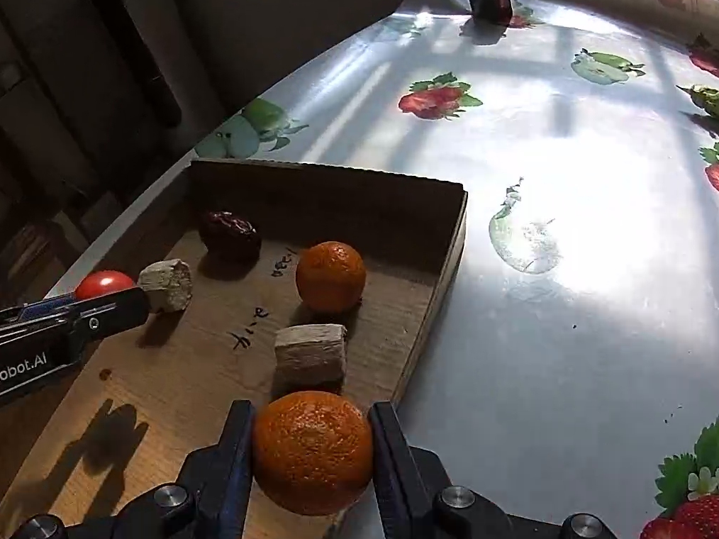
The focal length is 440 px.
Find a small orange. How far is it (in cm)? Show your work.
Location: (332, 269)
Edge pixels: (296, 278), (365, 278)
Apparent size = 365 - 296 = 69 px
Real size ≈ 3.4 cm
Depth = focal length * real size / apparent size = 440 * 3.4 / 69 = 21.7 cm
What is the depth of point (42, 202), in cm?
165.5
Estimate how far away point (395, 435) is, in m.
0.098
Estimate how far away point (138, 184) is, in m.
2.030
